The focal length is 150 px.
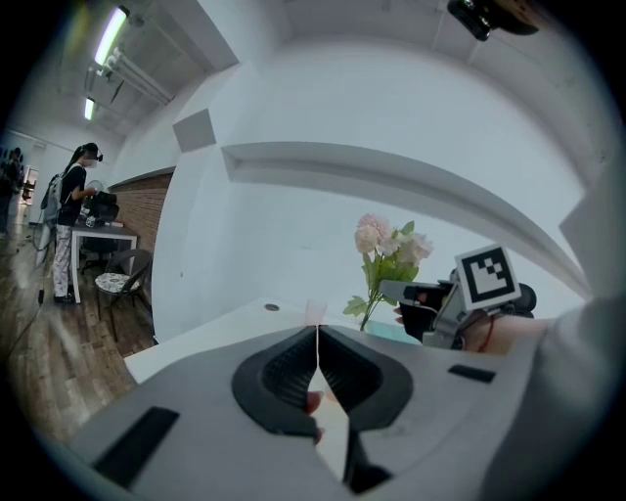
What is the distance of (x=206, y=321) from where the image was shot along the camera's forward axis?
77.8cm

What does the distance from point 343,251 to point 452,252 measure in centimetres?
53.4

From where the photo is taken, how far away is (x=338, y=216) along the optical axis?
0.66 meters

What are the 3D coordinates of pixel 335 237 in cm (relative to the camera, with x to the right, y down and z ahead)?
(9.2, -6.0, 66.1)

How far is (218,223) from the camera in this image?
775mm

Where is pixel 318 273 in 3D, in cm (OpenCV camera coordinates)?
(1.7, 10.6, 67.1)

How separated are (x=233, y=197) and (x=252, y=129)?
1.276ft

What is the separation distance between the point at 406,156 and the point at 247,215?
2.604 feet

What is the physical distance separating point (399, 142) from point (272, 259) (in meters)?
0.77

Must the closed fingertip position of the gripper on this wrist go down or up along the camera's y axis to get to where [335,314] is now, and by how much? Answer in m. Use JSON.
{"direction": "down", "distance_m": 0.245}

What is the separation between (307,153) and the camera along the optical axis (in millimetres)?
619

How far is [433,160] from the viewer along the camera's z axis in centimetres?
43.8

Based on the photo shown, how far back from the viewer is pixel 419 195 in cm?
59.0

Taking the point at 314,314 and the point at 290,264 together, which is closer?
the point at 314,314

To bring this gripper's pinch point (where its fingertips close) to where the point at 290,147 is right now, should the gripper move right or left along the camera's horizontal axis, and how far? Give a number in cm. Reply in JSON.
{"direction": "left", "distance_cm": 12.1}

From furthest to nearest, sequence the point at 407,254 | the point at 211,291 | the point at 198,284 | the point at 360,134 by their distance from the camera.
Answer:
1. the point at 211,291
2. the point at 198,284
3. the point at 360,134
4. the point at 407,254

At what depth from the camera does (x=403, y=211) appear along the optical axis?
60.5 centimetres

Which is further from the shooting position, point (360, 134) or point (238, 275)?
point (238, 275)

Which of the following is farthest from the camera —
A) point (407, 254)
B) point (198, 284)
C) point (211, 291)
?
point (211, 291)

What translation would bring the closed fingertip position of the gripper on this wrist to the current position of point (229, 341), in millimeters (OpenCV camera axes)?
(-240, 193, 222)

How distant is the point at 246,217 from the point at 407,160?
2.645 ft

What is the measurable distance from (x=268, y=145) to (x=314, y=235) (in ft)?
1.61

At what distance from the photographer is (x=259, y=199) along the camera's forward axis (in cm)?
74.0

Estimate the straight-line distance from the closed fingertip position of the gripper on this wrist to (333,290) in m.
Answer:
0.57

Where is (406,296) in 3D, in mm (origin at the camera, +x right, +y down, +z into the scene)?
(124, 63, 177)

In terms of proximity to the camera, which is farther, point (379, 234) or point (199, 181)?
point (199, 181)

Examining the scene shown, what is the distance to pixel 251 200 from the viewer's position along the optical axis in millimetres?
749
